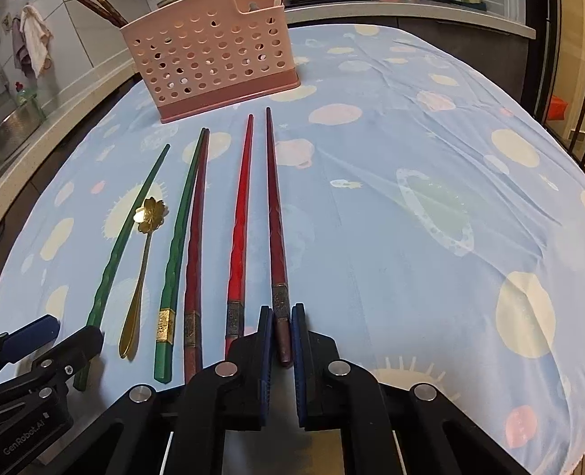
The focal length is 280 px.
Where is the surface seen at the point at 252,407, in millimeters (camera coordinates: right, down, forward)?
(-10, 44, 62)

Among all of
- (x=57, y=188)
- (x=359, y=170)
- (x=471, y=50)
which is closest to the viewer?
(x=359, y=170)

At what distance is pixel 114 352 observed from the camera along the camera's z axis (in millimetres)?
126

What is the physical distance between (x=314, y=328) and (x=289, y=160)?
4.98 inches

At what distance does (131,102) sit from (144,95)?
0.098ft

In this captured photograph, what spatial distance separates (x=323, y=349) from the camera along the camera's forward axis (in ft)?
0.281

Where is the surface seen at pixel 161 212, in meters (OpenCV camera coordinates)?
(-0.095, -0.019, 0.187)

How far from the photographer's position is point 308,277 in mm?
137

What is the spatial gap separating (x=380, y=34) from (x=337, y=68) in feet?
0.826

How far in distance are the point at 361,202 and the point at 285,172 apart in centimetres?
6.1

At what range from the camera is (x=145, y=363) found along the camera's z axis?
0.394ft

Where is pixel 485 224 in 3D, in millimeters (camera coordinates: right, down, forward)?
(114, -9, 136)

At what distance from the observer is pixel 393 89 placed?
0.255 metres

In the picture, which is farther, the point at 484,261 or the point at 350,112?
the point at 350,112

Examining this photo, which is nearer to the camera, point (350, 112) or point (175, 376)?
point (175, 376)

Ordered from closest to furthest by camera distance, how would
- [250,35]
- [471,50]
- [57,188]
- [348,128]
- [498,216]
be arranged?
[498,216] → [348,128] → [250,35] → [57,188] → [471,50]

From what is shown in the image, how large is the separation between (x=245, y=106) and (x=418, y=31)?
672 mm

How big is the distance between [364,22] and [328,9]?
104mm

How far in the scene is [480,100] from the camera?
22.9 centimetres

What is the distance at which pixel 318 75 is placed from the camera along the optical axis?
1.010ft

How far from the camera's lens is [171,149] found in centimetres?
25.3

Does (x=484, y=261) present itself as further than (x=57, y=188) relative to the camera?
No

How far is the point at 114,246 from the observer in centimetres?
18.0
